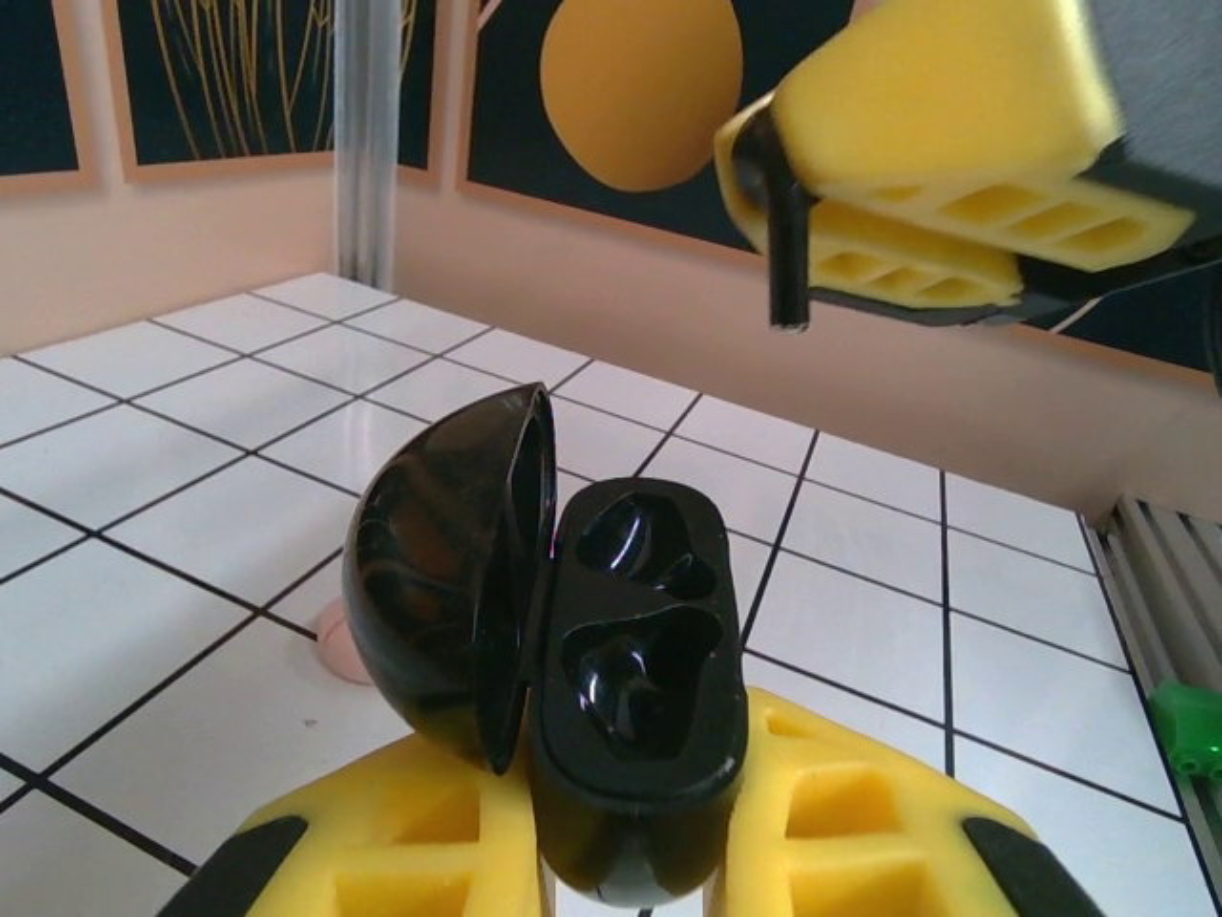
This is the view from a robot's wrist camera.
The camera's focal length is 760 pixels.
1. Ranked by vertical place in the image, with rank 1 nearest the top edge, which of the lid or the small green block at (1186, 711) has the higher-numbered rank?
the small green block
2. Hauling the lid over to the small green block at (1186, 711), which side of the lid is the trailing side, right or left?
left
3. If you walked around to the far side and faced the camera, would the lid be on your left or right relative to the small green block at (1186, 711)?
right
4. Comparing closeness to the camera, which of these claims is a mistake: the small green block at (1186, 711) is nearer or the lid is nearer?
the small green block is nearer
